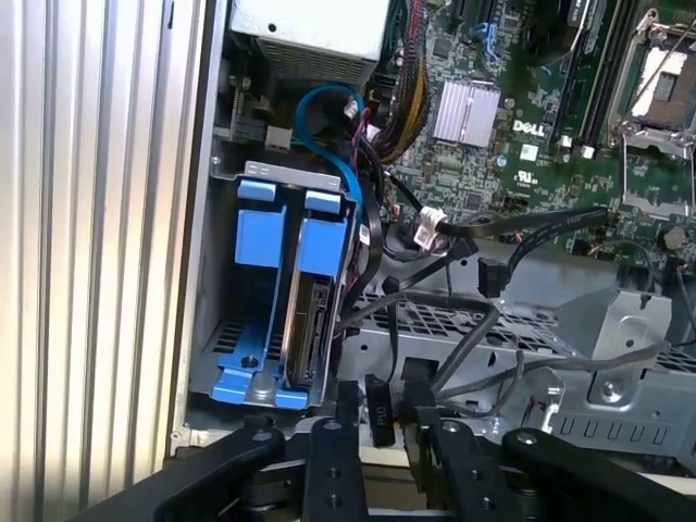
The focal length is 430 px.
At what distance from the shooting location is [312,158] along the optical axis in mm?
261

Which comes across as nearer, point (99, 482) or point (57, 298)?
point (57, 298)

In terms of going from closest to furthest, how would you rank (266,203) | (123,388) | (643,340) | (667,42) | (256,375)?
(266,203) < (256,375) < (643,340) < (667,42) < (123,388)

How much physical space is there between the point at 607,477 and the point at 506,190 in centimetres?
28.5

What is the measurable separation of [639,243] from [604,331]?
12.3 centimetres

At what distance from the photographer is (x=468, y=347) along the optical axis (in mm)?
274

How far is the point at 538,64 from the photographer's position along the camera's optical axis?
0.937 feet

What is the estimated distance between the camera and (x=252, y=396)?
227 millimetres

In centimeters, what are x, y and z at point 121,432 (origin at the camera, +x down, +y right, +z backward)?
(15.1, -20.6, -38.6)

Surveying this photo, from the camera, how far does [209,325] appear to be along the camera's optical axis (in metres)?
0.259

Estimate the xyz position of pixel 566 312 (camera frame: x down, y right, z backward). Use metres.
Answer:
(0.036, 0.168, -0.330)

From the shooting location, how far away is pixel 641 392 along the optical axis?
306 millimetres

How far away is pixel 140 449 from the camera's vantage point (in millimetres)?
391

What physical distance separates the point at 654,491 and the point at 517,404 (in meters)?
0.195

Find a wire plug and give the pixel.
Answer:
(378,401)

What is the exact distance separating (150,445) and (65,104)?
29.7 centimetres

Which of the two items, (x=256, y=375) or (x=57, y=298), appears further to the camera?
(x=57, y=298)

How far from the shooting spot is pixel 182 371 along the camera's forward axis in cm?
20.3

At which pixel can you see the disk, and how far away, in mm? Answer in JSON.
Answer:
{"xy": [310, 314], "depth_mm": 219}
